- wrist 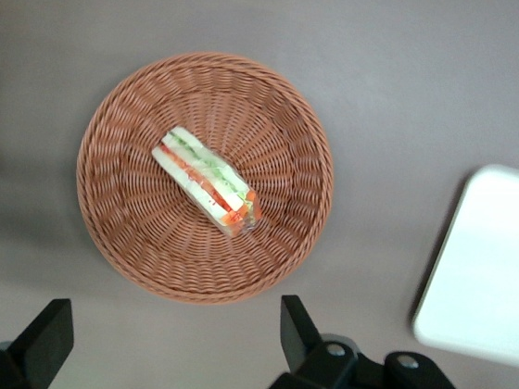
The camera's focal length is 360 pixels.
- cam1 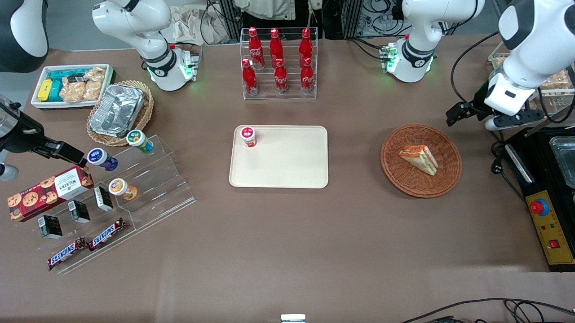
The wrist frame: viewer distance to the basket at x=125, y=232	44.5 cm.
